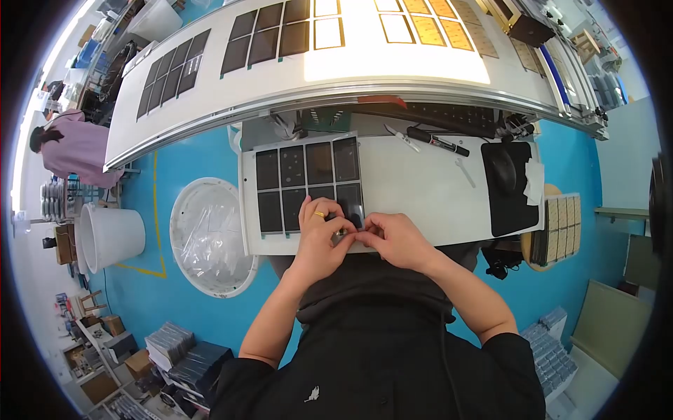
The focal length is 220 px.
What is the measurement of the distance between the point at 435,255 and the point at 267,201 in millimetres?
343

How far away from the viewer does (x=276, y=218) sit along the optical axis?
0.44 metres

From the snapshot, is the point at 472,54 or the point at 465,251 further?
the point at 465,251

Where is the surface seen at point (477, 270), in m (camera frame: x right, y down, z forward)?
(0.592, 0.274, 0.773)

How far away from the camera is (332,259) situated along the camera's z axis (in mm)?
370

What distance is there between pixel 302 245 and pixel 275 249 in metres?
0.10

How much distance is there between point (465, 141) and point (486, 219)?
18.1 cm

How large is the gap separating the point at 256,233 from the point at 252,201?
71mm

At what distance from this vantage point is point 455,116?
38.9cm

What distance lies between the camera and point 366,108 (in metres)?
0.41

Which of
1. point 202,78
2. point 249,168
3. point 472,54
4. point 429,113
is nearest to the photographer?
point 472,54

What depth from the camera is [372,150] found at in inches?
16.44

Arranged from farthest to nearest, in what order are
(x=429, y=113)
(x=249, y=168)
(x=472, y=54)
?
(x=249, y=168) > (x=429, y=113) > (x=472, y=54)

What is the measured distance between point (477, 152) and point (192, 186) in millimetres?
890

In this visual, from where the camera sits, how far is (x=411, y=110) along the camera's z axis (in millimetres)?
399

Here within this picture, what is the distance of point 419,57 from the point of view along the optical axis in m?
0.26

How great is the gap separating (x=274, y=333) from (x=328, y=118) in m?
0.45

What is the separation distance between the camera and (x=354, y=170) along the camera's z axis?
0.41m

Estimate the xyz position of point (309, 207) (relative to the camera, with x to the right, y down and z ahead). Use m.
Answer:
(-0.060, 0.000, 0.400)

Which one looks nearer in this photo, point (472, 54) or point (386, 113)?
point (472, 54)

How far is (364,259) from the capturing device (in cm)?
52.9

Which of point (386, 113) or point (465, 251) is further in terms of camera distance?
point (465, 251)

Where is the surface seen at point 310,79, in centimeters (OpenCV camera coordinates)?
(-4.5, -18.6, 27.0)
